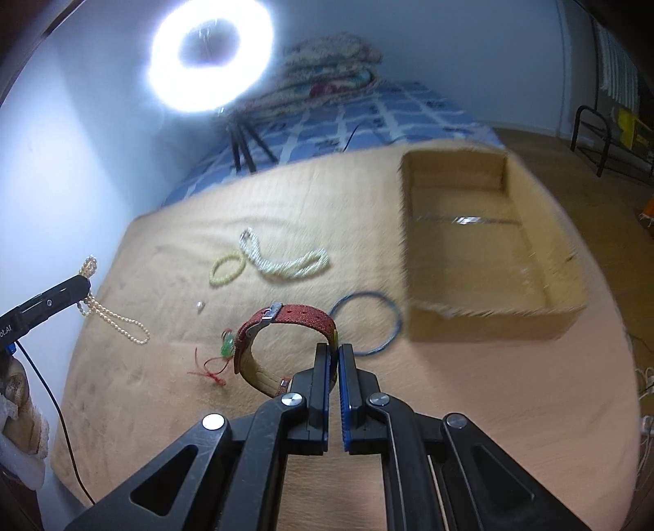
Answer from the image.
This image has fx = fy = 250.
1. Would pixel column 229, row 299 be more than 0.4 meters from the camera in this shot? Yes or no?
No
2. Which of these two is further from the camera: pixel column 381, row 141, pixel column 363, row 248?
Pixel column 381, row 141
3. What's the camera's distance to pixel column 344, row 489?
0.150 meters
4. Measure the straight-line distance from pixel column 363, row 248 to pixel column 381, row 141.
0.356 meters
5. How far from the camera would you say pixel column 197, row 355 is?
0.260 meters
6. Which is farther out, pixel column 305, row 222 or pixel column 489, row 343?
Pixel column 305, row 222
